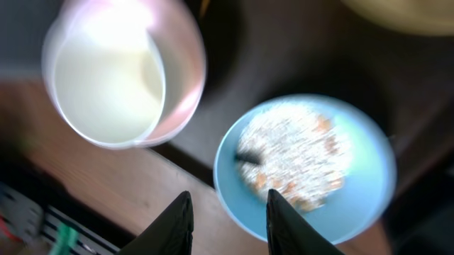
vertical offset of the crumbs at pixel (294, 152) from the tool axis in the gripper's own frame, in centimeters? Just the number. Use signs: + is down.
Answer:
3.7
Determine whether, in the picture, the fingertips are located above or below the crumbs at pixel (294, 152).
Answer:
below
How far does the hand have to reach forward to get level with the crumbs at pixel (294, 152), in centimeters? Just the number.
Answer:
10.9
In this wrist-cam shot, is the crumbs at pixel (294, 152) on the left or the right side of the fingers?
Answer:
right
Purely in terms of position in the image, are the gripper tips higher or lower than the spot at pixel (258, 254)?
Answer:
higher
